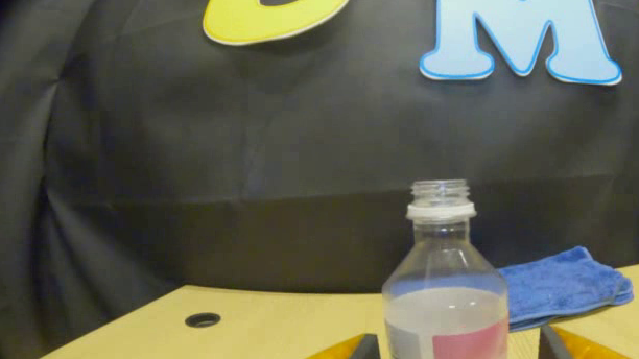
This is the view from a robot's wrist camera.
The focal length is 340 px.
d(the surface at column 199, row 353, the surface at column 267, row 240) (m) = 0.253
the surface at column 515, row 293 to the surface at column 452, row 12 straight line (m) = 0.524
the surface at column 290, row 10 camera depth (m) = 0.553
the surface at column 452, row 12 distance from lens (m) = 0.477
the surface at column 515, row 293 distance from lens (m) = 0.355
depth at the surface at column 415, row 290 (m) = 0.127
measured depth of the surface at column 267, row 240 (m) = 0.554
